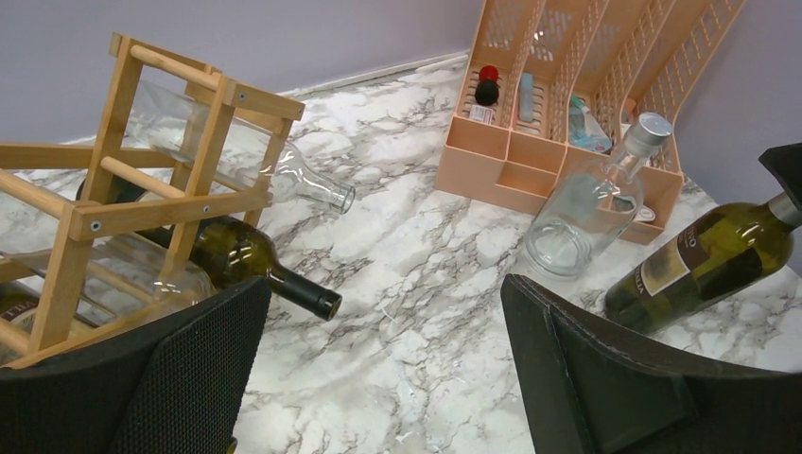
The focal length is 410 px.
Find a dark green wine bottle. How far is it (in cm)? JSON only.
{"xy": [704, 260], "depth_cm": 39.1}
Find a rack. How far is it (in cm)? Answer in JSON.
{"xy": [142, 217], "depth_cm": 29.8}
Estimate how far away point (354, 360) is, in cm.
45.9
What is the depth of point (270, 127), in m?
0.435
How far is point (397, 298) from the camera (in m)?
0.506
